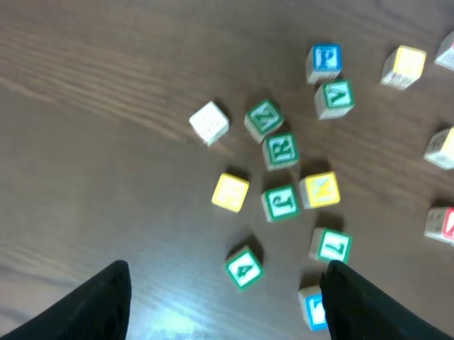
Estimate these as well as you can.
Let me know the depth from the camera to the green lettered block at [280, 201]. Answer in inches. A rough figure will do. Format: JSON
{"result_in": 12}
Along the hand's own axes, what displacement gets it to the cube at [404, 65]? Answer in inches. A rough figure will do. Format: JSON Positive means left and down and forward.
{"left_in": -8, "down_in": -1, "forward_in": 11}
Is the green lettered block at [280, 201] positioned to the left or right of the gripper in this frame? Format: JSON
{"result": "right"}
